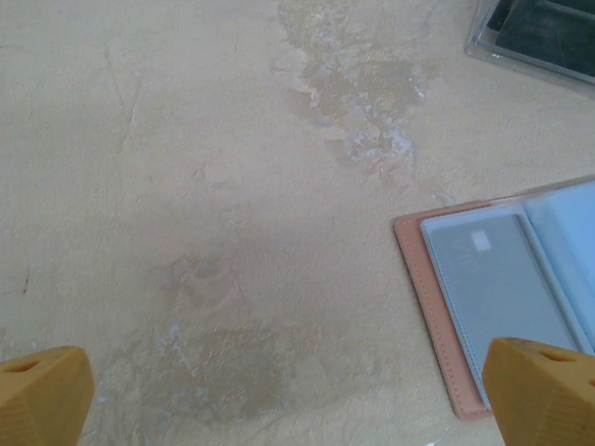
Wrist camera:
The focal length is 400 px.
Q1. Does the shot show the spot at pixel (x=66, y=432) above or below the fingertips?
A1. Below

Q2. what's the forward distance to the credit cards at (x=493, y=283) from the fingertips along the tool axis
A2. 101 millimeters

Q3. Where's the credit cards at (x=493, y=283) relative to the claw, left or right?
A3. Right

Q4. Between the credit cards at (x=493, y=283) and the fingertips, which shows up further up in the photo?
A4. The credit cards at (x=493, y=283)

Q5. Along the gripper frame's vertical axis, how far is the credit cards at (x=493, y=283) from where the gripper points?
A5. Down 51 millimeters

